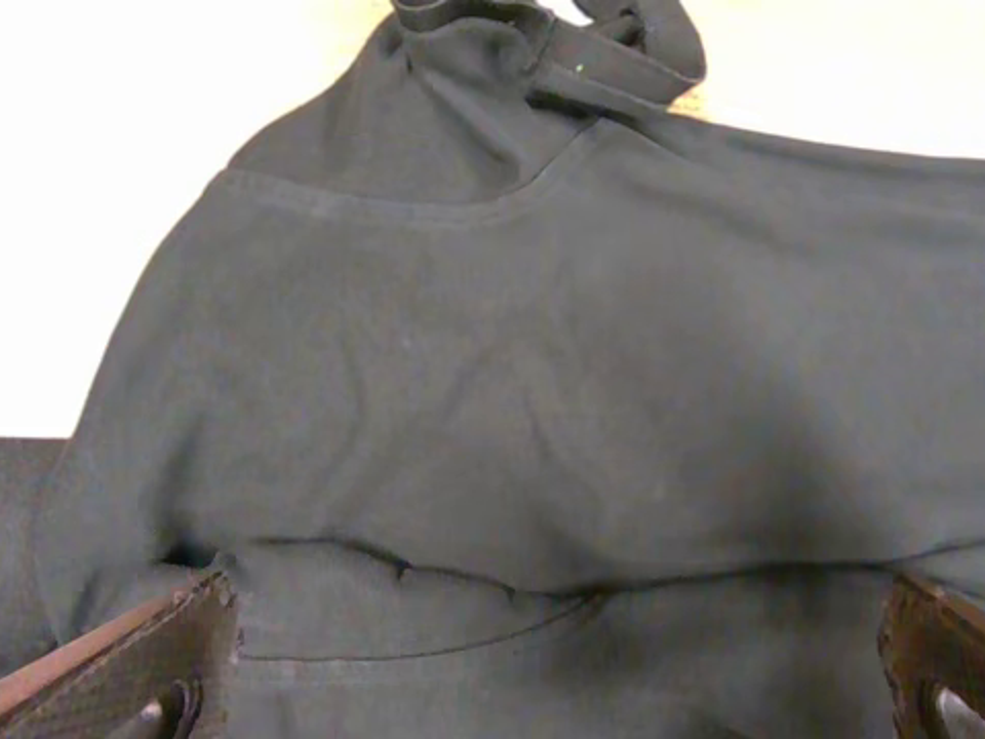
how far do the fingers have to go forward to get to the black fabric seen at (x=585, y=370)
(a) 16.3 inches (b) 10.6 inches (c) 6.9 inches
c
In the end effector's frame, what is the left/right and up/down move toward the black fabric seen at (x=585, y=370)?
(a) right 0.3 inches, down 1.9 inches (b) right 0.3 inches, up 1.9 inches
a
